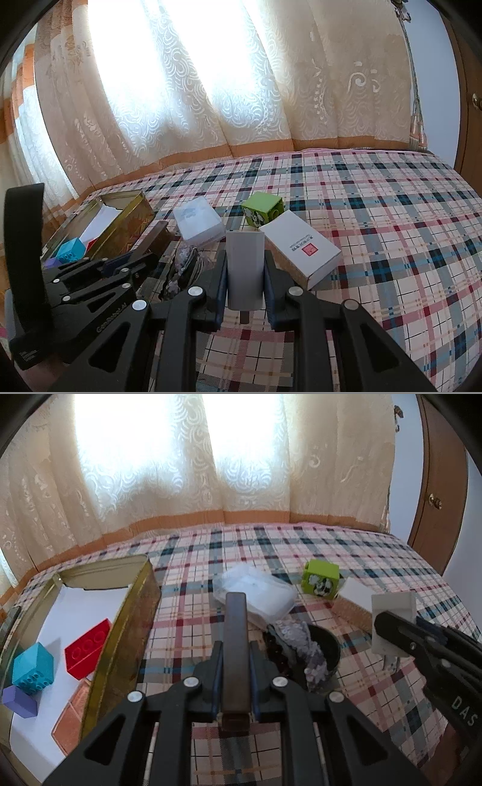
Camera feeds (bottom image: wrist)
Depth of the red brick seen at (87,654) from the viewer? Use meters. 0.123 m
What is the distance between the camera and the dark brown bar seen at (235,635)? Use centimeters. 11.7 cm
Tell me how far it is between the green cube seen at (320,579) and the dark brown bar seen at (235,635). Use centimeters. 12.9 cm
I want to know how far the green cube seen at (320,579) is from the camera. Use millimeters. 190 mm
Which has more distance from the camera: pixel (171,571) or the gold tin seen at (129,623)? pixel (171,571)
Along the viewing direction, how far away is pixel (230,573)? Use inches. 7.8 in
